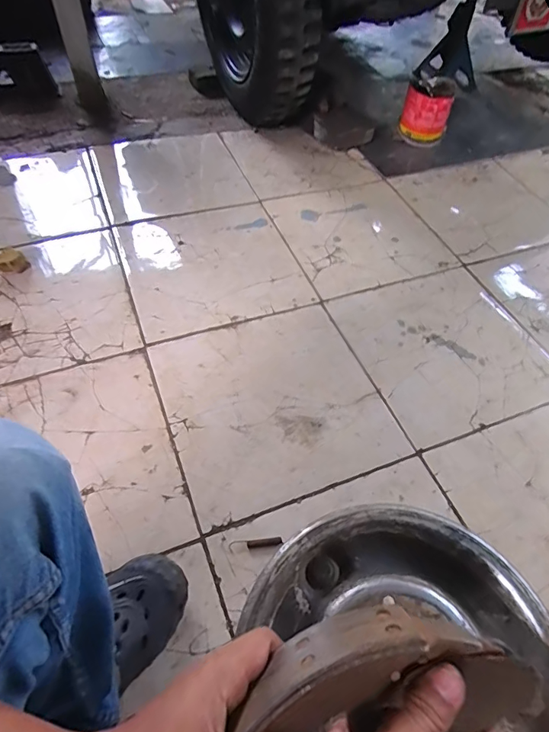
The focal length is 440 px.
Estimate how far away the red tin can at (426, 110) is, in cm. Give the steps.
Opposite edges: (435, 77), (417, 145)
Real size ≈ 22.9 cm
Size in the image = √((435 - 417)² + (145 - 77)²) = 70 px
Distance = focal length · real size / size in the image = 440 · 22.9 / 70 = 143.9 cm
